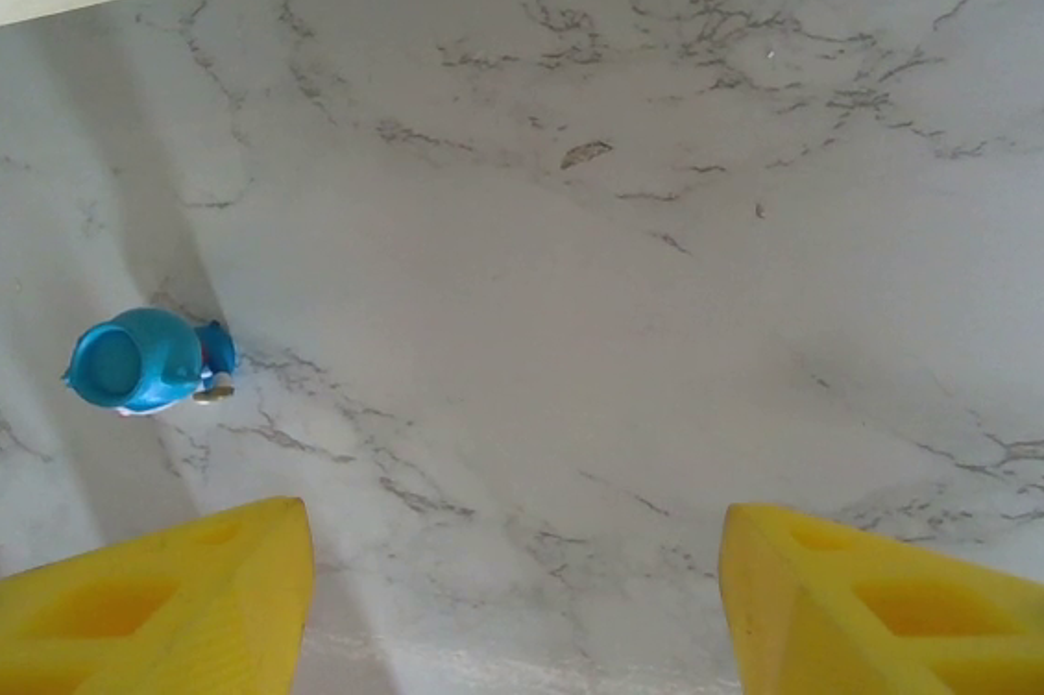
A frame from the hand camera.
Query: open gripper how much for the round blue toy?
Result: Roughly 3 cm.
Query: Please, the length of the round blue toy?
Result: Somewhere around 4 cm.
